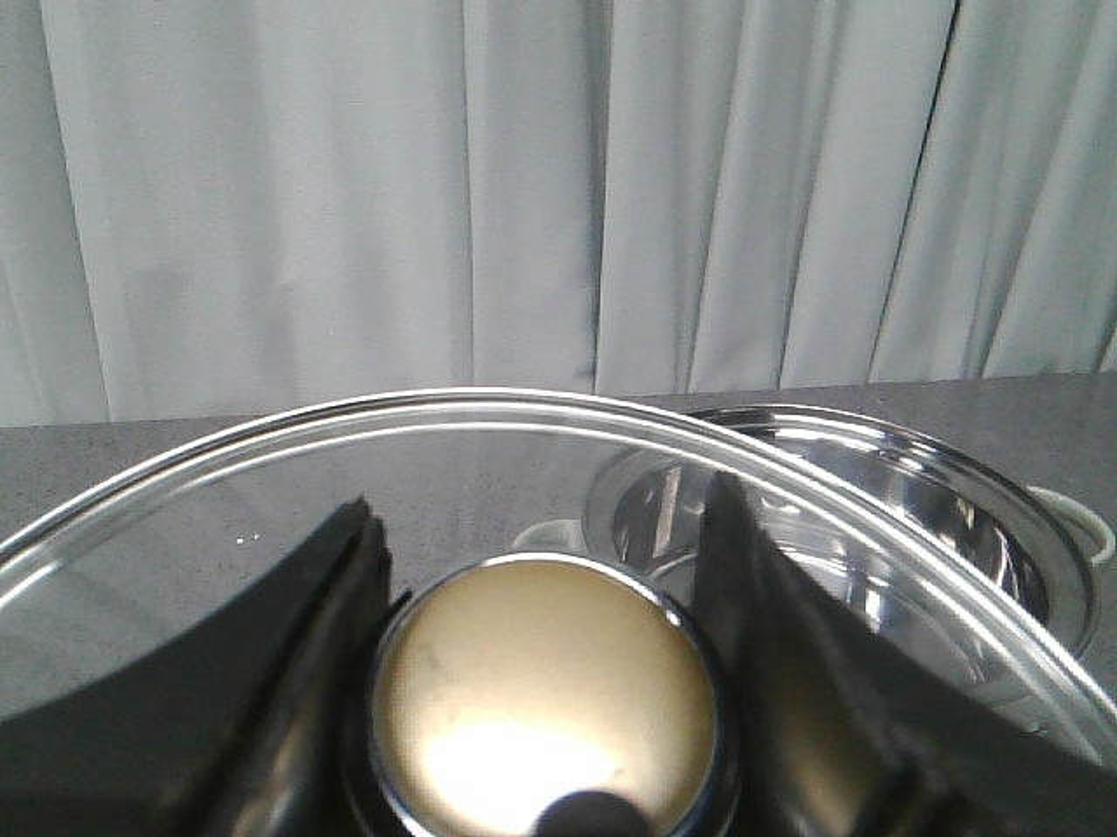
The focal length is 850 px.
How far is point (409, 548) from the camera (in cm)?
60.5
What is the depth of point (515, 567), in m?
0.108
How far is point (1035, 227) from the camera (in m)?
0.818
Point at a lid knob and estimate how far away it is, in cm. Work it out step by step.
Position in the image: (550, 700)
Edges: (370, 694), (725, 694)
Apparent size = 725 - 370 = 355 px
Physical size ≈ 4.0 cm
Depth = focal length * physical size / apparent size = 850 * 4.0 / 355 = 9.6 cm
